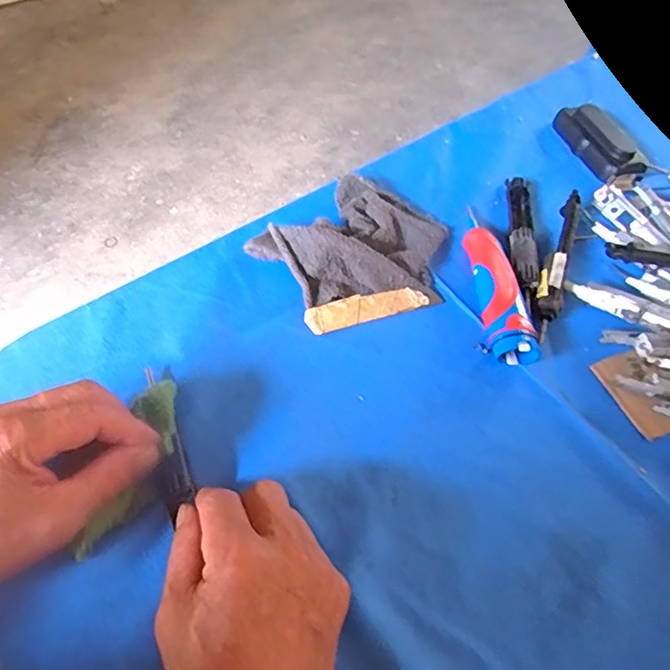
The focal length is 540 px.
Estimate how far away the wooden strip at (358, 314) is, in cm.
42.9
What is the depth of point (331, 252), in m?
0.43
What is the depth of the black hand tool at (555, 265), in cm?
46.0
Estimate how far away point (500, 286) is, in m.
0.43
